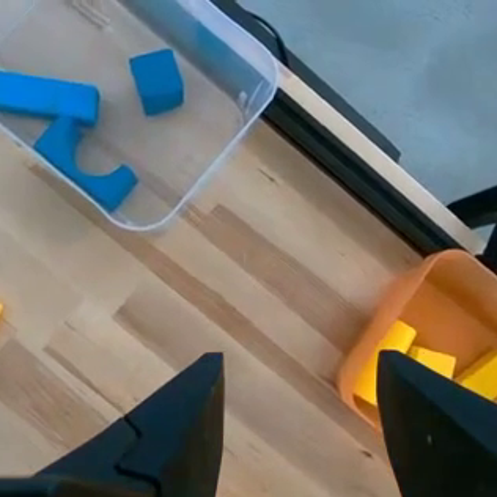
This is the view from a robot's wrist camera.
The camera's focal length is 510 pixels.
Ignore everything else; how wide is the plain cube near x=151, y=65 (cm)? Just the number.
3
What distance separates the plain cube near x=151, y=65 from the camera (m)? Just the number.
0.34
